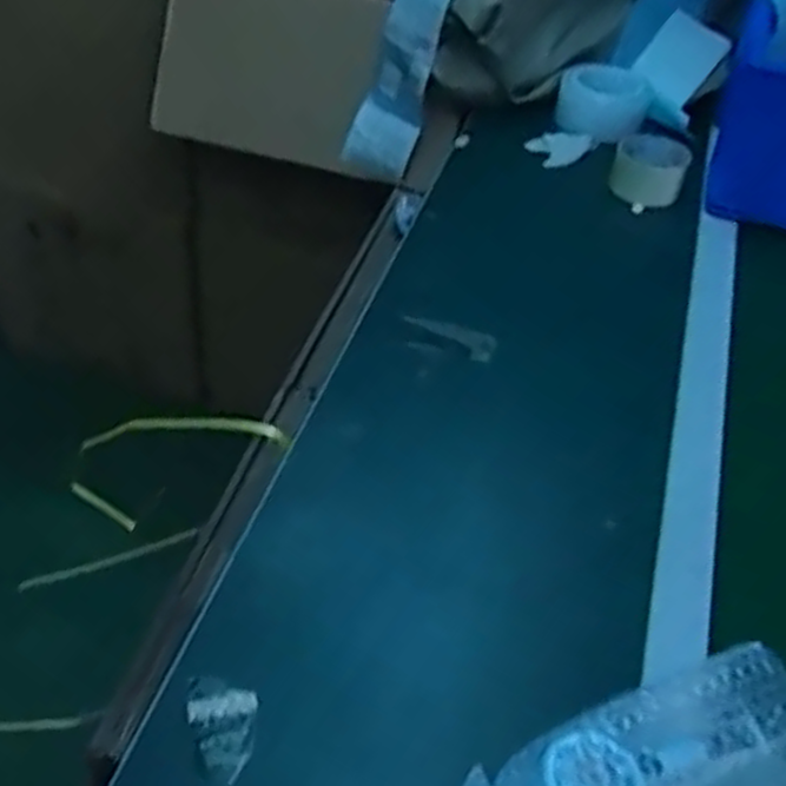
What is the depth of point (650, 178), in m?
1.059
